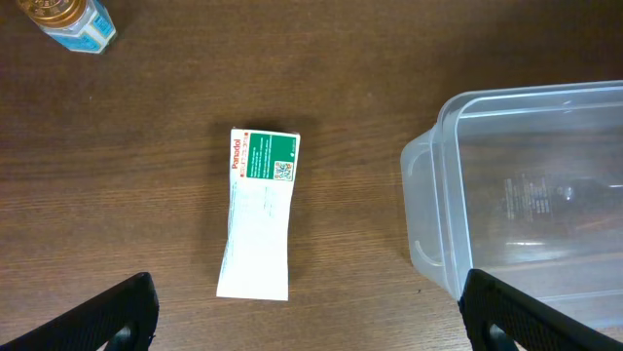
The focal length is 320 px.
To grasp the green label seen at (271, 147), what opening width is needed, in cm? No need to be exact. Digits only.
3
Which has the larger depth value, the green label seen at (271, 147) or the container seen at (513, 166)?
container
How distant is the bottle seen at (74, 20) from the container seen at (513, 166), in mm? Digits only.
360
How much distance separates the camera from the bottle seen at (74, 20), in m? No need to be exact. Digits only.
0.22
